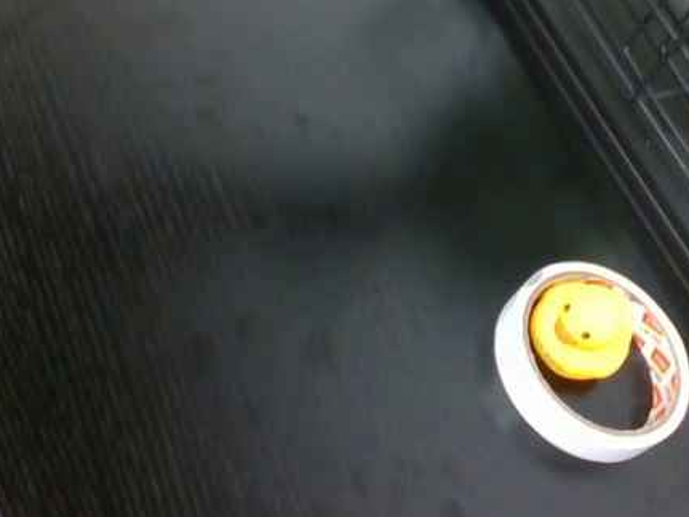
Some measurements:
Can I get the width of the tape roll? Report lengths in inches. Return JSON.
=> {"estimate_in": 3.6}
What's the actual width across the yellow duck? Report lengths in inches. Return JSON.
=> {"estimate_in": 1.9}
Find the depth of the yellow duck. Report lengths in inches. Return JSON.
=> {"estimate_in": 17.1}
